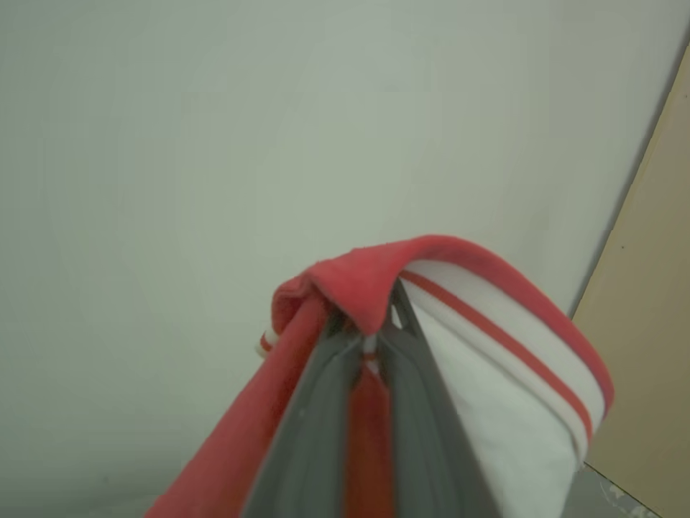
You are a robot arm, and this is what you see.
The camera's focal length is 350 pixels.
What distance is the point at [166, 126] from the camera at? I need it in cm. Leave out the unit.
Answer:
36.1
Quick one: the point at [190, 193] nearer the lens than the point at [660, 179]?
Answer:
Yes.
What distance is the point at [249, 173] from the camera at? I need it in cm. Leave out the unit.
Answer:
40.6
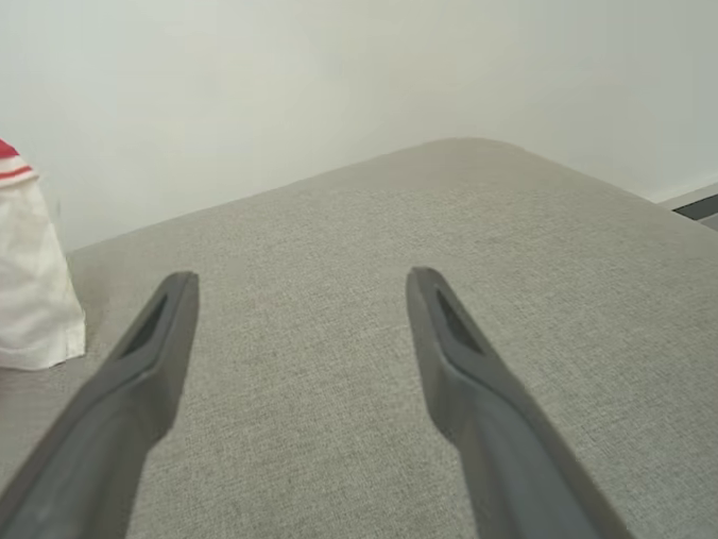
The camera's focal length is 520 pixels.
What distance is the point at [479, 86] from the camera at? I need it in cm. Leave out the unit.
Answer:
71.8
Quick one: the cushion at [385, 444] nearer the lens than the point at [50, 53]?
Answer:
Yes.
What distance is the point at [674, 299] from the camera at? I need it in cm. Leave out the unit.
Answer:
28.4
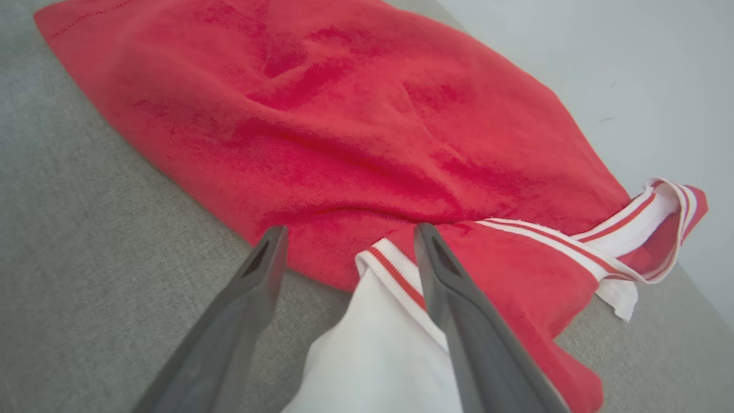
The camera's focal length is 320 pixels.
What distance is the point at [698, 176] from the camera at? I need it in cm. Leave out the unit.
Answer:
41.3
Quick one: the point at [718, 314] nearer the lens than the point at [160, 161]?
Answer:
No.
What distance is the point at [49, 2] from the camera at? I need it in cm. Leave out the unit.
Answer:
18.2
